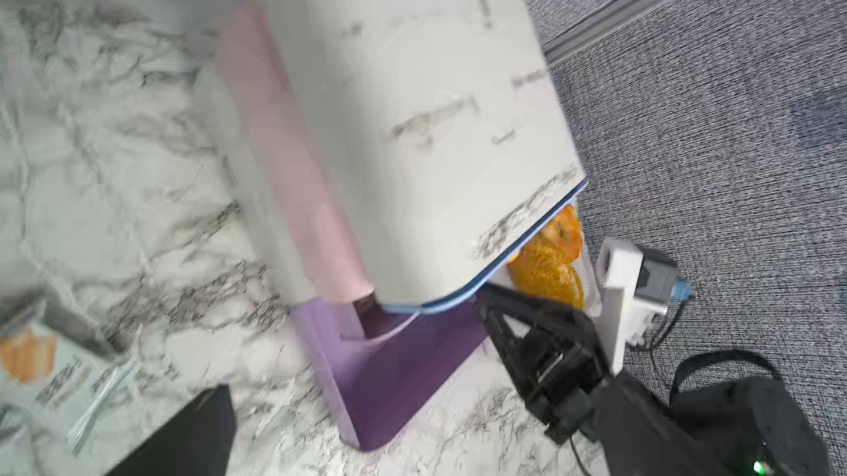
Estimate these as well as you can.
Approach-axis distance from fingertips to the packet at <43, 364>, please. In inches, please. Just the number.
4.2

How should I move, left or right, to get my gripper in line with the packet at <43, 364>?
left

